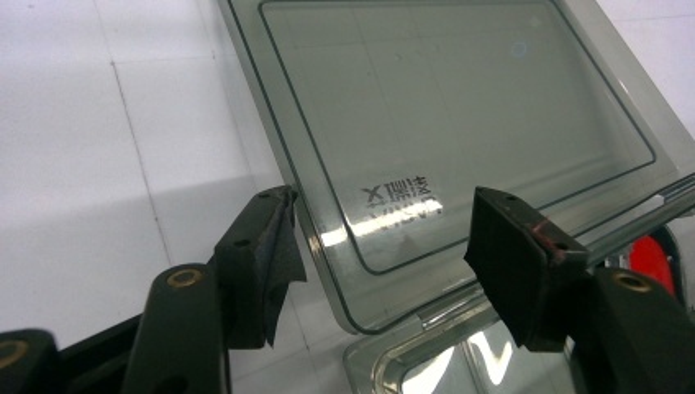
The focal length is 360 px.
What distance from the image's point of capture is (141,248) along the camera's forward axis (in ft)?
0.33

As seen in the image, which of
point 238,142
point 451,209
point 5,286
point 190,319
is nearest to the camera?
point 190,319

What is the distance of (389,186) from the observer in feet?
0.45

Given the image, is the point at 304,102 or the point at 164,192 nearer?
the point at 164,192

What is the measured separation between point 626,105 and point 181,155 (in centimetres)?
25.0

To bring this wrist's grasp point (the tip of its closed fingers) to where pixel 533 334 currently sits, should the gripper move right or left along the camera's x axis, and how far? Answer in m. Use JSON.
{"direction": "right", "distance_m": 0.029}

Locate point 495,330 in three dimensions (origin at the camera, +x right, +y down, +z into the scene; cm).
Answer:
(5.9, 5.3, 14.1)

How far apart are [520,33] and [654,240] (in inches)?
4.97

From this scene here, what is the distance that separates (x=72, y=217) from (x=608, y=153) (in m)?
0.24

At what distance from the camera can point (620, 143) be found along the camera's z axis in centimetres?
20.4

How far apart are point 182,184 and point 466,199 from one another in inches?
4.30

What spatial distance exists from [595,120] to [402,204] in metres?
0.14

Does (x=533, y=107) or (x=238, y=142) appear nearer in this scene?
(x=238, y=142)

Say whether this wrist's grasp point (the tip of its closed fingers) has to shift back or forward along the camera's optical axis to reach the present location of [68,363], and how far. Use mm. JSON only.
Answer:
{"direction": "back", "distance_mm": 57}

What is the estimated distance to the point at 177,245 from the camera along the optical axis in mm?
105

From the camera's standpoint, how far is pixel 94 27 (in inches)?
4.31

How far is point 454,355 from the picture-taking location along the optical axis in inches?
5.18

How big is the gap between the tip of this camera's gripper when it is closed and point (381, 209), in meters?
0.02

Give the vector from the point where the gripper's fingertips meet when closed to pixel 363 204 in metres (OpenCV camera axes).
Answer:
(-0.004, -0.005, 0.018)

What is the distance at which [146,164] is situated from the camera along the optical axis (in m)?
0.11

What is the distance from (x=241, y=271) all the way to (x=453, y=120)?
122 millimetres

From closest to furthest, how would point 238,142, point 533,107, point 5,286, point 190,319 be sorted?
point 190,319
point 5,286
point 238,142
point 533,107

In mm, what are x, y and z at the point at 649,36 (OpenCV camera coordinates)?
(210, -112, 246)

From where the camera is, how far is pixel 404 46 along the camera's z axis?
0.513 ft

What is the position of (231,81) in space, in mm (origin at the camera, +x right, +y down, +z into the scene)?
(-40, -40, 123)

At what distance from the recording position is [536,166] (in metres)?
0.17

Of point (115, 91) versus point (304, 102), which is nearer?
point (115, 91)
